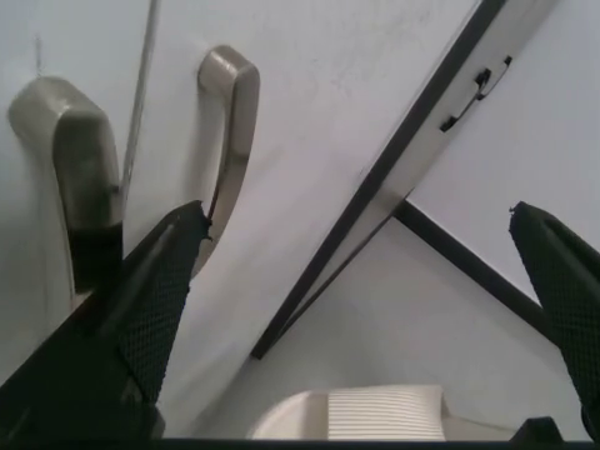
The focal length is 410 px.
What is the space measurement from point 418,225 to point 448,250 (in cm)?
11.8

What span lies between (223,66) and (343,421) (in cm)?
21.9

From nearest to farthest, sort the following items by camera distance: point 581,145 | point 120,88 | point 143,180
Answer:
point 120,88, point 143,180, point 581,145

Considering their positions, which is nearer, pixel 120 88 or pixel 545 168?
pixel 120 88

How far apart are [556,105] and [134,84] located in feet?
4.246

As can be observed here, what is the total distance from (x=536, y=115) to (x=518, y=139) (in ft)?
0.269

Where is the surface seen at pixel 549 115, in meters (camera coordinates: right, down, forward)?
(0.724, -0.319, 1.127)

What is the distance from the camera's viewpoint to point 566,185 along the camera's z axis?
118.7 centimetres

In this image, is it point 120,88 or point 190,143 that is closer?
point 120,88

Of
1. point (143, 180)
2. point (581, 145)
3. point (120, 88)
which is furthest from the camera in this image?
point (581, 145)

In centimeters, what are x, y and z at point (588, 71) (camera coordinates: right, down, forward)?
(77.2, -41.2, 103.2)

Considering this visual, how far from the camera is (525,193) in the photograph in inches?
48.92

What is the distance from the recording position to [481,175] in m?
1.142

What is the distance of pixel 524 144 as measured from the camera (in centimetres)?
115.9

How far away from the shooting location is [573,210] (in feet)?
3.976

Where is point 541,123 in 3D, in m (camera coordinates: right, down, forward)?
(0.706, -0.298, 1.136)

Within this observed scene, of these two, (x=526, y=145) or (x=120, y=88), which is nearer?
(x=120, y=88)

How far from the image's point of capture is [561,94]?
3.588 feet

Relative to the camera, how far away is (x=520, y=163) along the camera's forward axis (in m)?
1.197

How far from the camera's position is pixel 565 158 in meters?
1.152

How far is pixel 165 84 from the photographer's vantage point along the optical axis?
0.467 ft

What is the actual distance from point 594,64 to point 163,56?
4.136ft

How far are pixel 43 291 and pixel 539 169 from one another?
4.517ft
